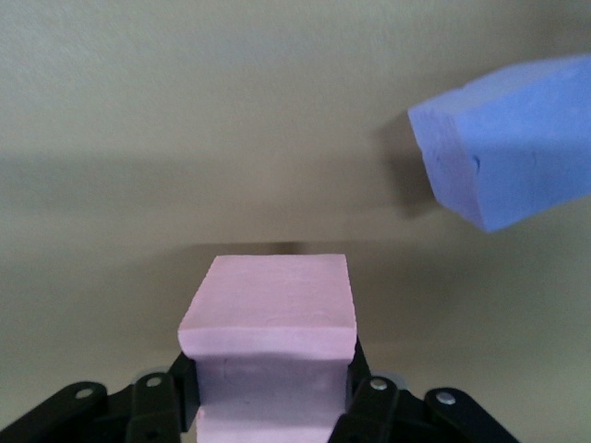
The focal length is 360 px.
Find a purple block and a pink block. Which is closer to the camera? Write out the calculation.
Purple block: at (503, 140), depth: about 14.5 cm
Pink block: at (268, 329), depth: about 11.9 cm
Compare the depths: 11.9 < 14.5
Closer to the camera: pink block
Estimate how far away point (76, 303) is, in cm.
22.1
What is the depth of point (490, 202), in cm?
15.4
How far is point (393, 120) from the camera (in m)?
0.199
